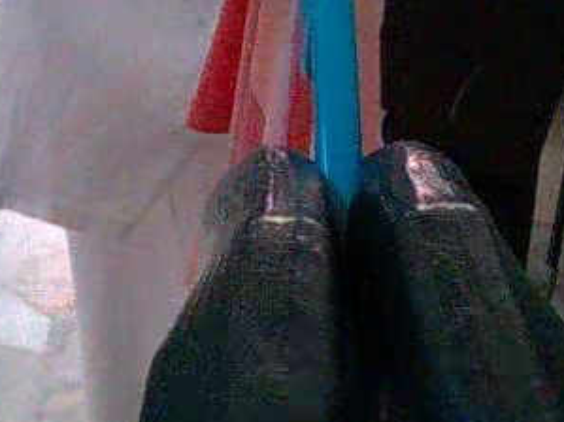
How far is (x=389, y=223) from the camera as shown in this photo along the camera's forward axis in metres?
0.076

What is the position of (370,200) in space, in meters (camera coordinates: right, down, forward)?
(0.010, -0.001, 0.083)

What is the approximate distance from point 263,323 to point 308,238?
12 millimetres

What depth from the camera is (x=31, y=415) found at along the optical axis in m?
1.024

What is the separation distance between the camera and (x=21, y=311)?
115.5 cm

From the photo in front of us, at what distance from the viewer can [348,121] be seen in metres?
0.097

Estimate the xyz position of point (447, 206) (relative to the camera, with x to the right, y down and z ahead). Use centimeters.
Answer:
(1.7, -0.1, 7.6)

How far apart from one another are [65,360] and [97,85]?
578mm

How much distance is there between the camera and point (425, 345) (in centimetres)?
6.3

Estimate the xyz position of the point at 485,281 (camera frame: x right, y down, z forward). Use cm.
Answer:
(1.8, 0.6, 6.7)

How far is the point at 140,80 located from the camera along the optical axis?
64.6 cm

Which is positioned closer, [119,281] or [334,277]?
[334,277]

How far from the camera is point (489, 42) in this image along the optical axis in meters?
0.616

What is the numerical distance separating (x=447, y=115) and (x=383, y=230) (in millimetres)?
586

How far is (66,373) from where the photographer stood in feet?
3.522

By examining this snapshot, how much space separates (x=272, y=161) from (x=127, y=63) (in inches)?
22.68

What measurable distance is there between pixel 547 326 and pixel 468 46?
58.3 centimetres

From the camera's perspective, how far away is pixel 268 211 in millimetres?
75
